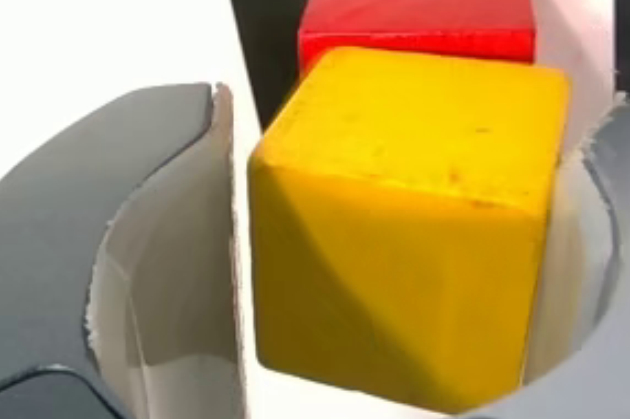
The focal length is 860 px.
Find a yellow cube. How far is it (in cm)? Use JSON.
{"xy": [395, 228], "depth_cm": 11.0}
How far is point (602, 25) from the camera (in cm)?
17.6
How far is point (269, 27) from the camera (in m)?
0.193
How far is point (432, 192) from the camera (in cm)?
10.7
